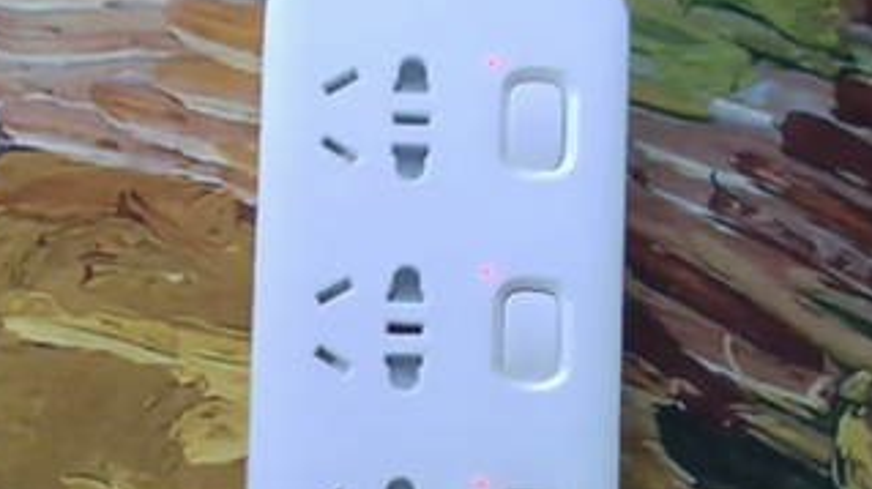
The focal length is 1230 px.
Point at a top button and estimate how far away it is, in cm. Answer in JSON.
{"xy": [531, 124], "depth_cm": 24.8}
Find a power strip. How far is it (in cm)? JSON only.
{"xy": [436, 359], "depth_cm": 24.5}
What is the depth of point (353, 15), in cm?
24.7
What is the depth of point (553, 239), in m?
0.247
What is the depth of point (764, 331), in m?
0.274
